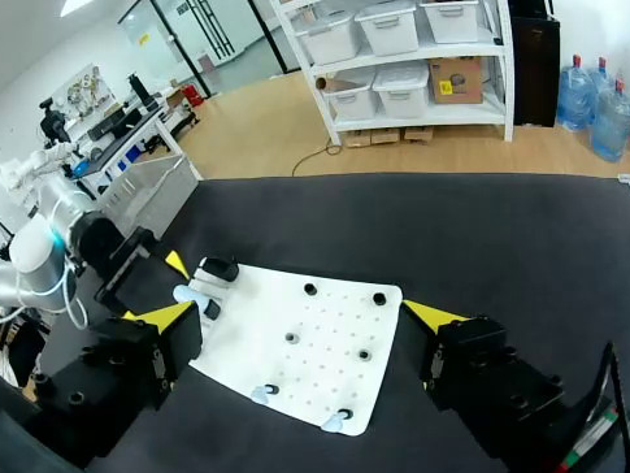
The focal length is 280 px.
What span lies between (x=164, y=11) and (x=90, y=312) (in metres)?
4.557

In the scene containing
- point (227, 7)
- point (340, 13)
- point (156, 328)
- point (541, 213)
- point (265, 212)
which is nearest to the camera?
point (156, 328)

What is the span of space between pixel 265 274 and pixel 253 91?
3590mm

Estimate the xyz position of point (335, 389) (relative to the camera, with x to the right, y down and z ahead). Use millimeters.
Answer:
(20, 147, 234)

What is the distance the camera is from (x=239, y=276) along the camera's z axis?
36.3cm

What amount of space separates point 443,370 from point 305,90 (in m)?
3.022

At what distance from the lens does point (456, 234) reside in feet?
0.945

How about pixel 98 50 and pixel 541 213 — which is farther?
pixel 98 50

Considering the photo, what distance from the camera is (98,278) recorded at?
524mm

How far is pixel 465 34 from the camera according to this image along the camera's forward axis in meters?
0.928

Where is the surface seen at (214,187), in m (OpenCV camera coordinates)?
(-0.211, -0.100, 0.548)

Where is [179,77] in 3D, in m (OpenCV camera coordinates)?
(-2.345, -2.706, 3.749)

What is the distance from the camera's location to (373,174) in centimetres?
40.0

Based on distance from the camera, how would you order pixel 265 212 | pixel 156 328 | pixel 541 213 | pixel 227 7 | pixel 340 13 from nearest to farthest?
1. pixel 156 328
2. pixel 541 213
3. pixel 265 212
4. pixel 340 13
5. pixel 227 7

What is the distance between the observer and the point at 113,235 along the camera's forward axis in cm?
30.5

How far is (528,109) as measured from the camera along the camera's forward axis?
3.804ft

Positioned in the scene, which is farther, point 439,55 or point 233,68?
point 233,68

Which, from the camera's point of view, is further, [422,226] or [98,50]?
[98,50]

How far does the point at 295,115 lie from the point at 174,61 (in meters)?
3.030

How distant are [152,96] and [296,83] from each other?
81.89 inches

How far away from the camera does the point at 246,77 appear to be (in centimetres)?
352.9

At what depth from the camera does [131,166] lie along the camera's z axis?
0.679 meters

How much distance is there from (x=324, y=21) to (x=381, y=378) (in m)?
1.627
